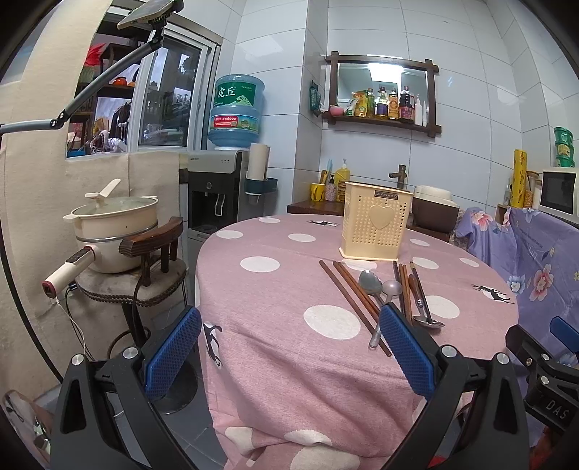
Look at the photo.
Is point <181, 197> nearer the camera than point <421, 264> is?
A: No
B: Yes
A
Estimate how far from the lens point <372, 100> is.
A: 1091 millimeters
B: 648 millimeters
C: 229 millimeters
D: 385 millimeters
A
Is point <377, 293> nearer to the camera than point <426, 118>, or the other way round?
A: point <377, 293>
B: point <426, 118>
A
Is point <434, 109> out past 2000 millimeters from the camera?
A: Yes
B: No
B
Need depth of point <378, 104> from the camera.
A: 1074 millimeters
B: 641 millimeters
A
